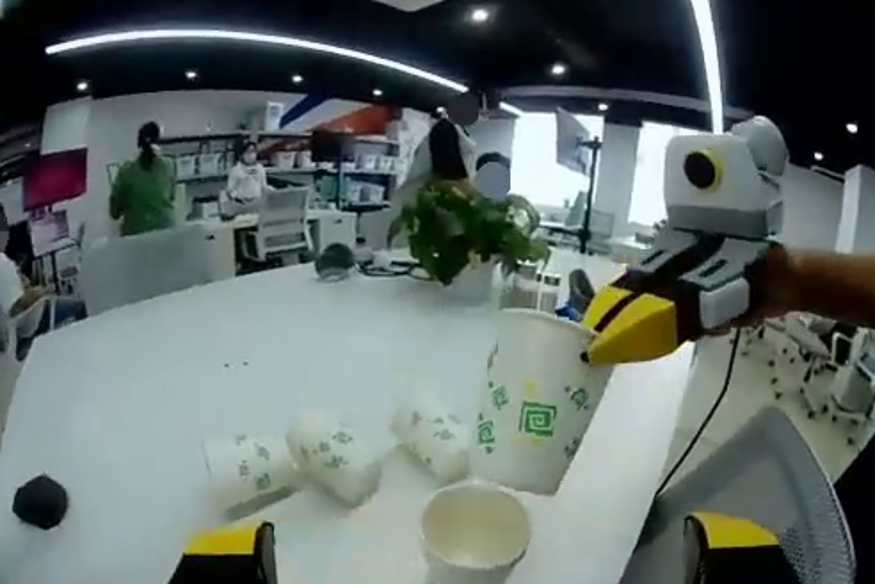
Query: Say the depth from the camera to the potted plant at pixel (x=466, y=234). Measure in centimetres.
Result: 79.8 cm
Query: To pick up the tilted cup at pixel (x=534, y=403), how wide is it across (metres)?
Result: 0.057 m
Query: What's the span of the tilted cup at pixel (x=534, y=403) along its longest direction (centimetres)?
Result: 8.4 cm
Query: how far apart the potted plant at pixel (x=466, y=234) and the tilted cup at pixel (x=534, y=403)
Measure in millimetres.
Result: 686 mm
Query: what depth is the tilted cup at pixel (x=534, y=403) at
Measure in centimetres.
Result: 17.2 cm
